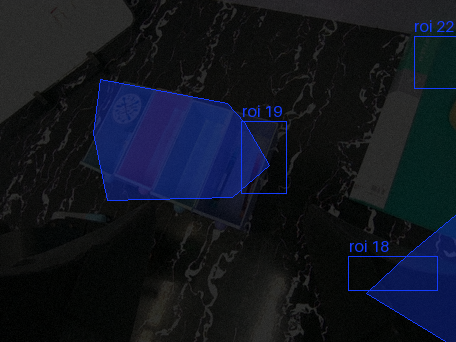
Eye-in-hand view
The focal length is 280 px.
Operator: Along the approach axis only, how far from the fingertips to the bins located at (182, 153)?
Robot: I'd say 25.4 cm.
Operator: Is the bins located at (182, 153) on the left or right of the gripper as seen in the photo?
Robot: Left, I think.
